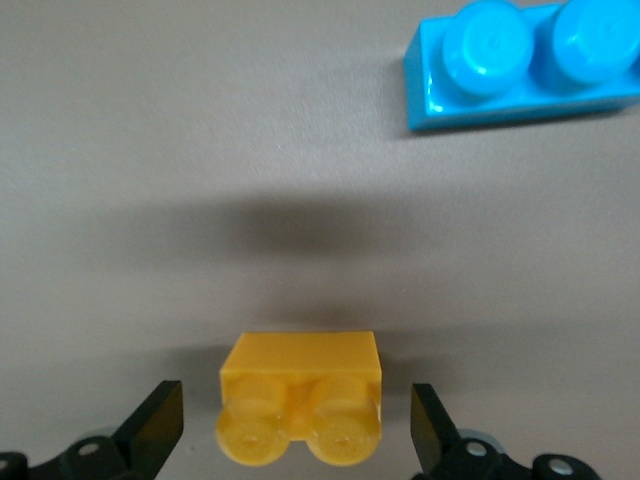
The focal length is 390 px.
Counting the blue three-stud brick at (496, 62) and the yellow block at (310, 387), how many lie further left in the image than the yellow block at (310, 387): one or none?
none
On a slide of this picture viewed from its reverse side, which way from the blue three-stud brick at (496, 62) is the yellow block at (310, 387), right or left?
right
